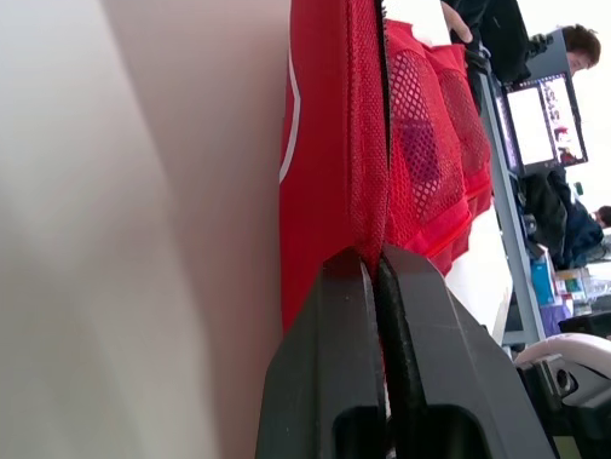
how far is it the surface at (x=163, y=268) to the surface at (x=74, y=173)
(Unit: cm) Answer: 2.9 cm
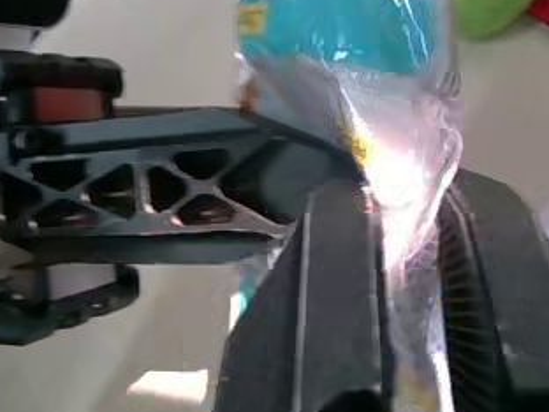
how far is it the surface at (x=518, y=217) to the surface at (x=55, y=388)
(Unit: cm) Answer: 30.6 cm
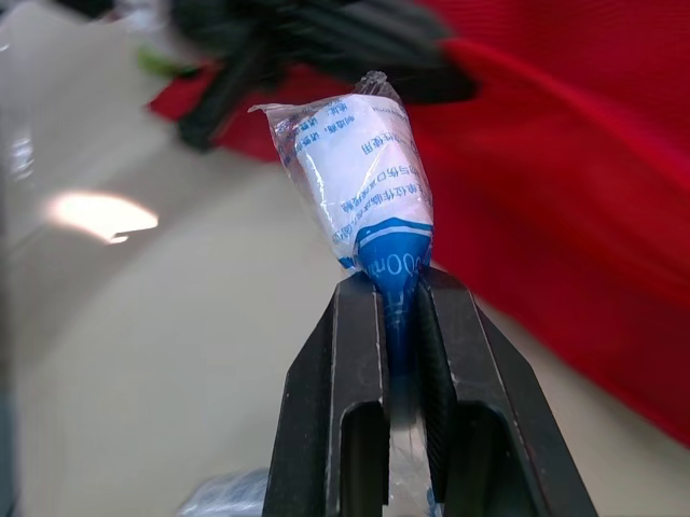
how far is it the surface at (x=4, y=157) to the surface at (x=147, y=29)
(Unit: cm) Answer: 25.1 cm
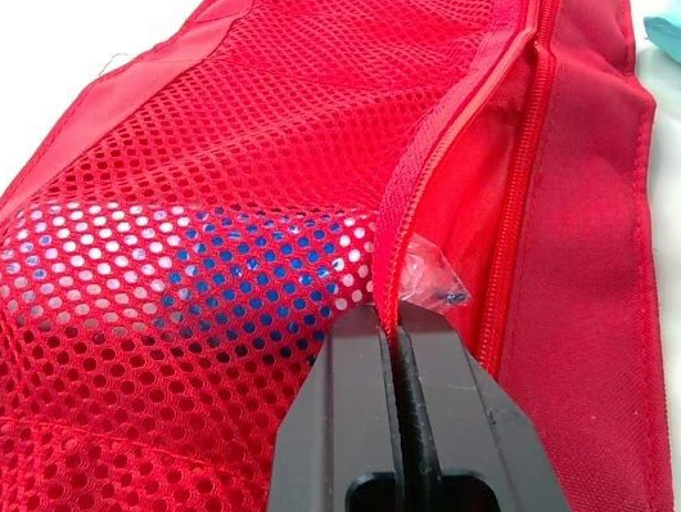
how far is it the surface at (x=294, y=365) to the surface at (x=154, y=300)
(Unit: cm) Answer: 3.1 cm
